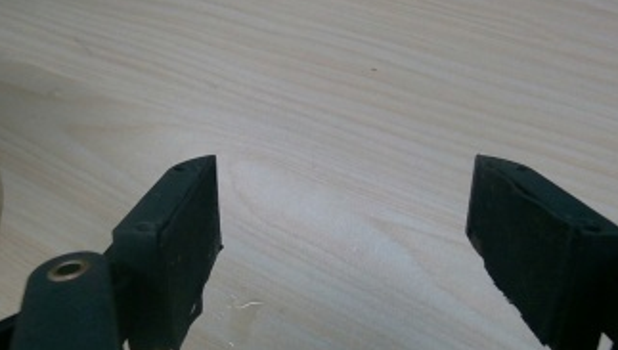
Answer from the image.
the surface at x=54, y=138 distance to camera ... 20.5 centimeters
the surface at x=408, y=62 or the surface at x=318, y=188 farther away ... the surface at x=408, y=62
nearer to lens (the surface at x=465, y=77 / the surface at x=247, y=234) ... the surface at x=247, y=234
